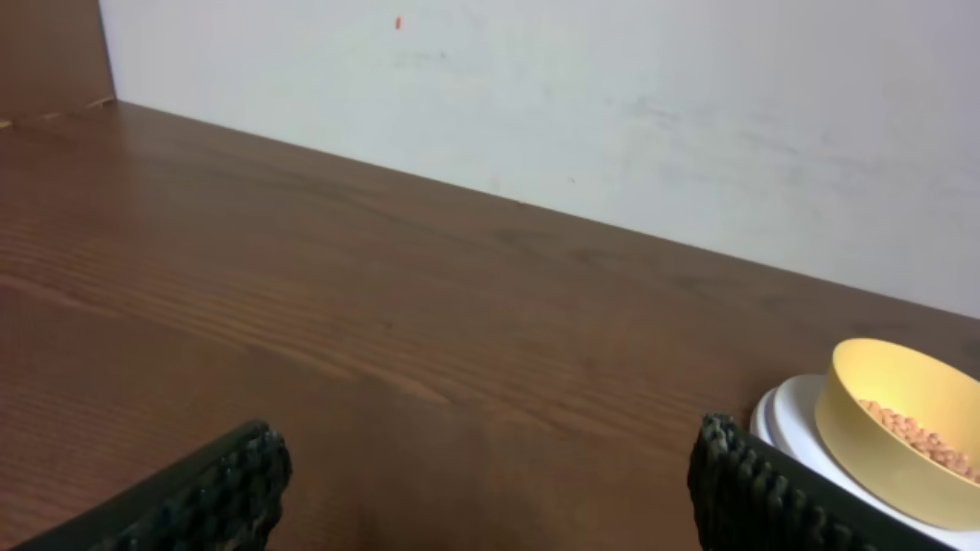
### In a straight line, how far is the pale yellow bowl @ (885, 374) from the fingertips, in millimetres?
approx 359 mm

